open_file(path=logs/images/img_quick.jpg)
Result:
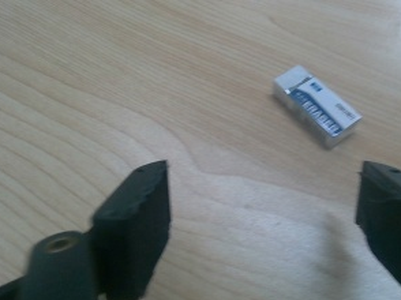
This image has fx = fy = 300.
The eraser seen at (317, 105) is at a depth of 0.14m.
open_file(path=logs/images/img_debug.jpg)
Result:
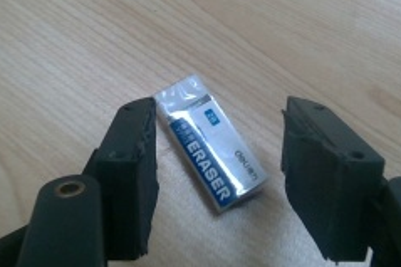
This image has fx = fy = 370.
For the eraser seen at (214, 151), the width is 0.02m.
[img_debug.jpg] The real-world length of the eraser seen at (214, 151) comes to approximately 0.04m.
